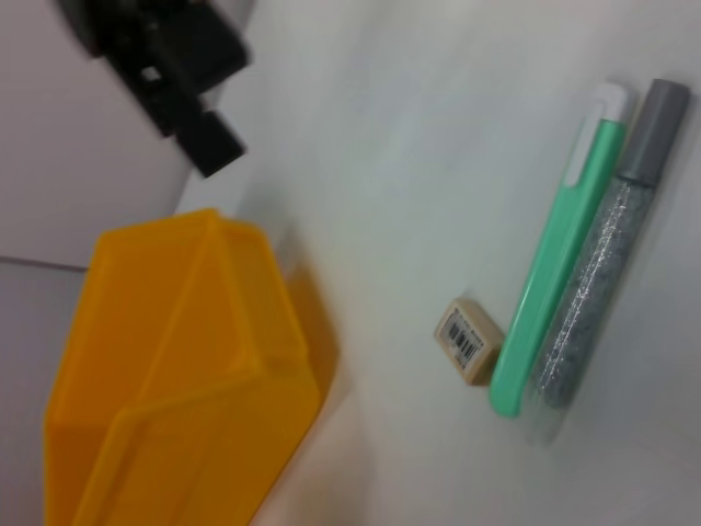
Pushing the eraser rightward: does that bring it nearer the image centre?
no
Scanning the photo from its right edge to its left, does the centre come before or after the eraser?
after
